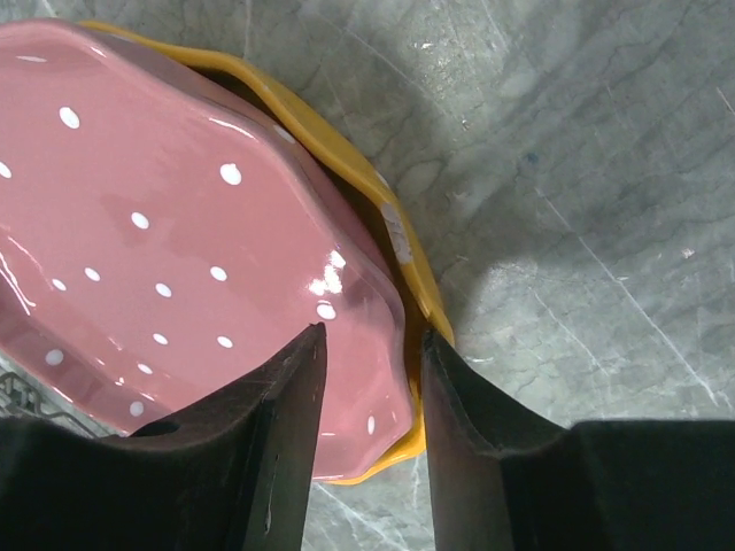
What is the depth value of the spot at pixel (156, 96) (centimeters)?
Answer:
Close to 11.4 centimetres.
depth from camera for the spot at pixel (688, 359)
(Unit: centimeters)
Answer:
The camera is 14.5 centimetres from the spot at pixel (688, 359).
Of the two, the spot at pixel (130, 53) and the spot at pixel (686, 328), which is closest to the camera?
Answer:
Going with the spot at pixel (130, 53).
Camera-to-spot at pixel (495, 172) range (centimeters)?
Answer:
Around 13.9 centimetres.
What distance separates the spot at pixel (242, 388) from the camera (centimeters)?
Answer:
About 9.6 centimetres from the camera.
Please determine how far apart the spot at pixel (495, 172) and the spot at pixel (706, 302) are. (Unit: centimeters)
Answer:
roughly 6.9 centimetres
Does the spot at pixel (706, 302) fall at a range of less than 30 centimetres from the camera?
Answer:
yes
Estimate how far the spot at pixel (688, 359) lies from the spot at pixel (686, 328) in the physical scene. (Unit: centimeters)
Answer:
roughly 1.2 centimetres
